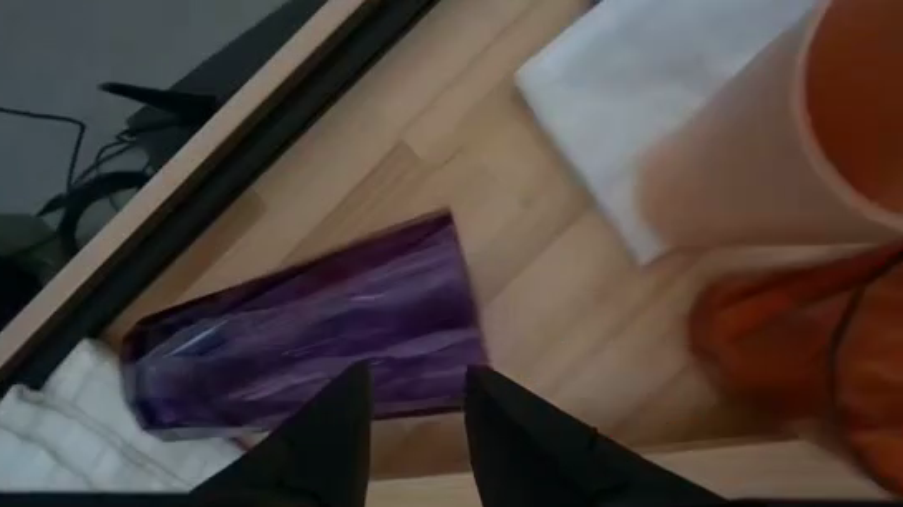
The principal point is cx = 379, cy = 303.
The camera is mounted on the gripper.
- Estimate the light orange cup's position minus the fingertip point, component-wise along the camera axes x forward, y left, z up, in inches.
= 1.5, -4.0, 2.2
